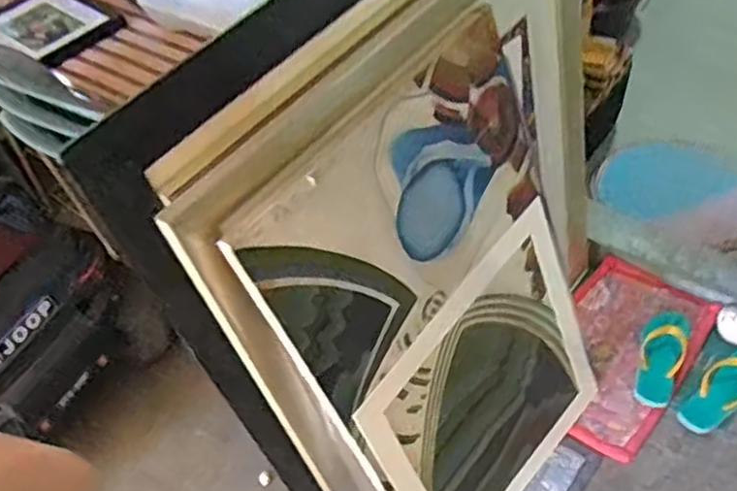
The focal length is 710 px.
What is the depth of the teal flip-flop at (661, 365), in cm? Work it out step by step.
Edges: (669, 309), (653, 409)
Real size ≈ 24.3 cm
Size in the image = √((669 − 653)² + (409 − 309)²) = 101 px
Distance = focal length × real size / size in the image = 710 × 24.3 / 101 = 170.8 cm
